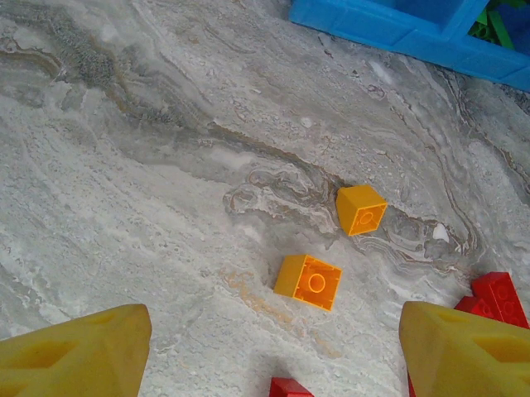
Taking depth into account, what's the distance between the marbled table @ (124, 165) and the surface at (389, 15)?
Around 25.6 cm.
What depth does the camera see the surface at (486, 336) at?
I'd say 6.9 cm.
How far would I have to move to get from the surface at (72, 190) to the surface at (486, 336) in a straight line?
Best guess: 24.3 cm.
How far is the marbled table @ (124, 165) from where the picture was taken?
Approximately 23.9 cm.
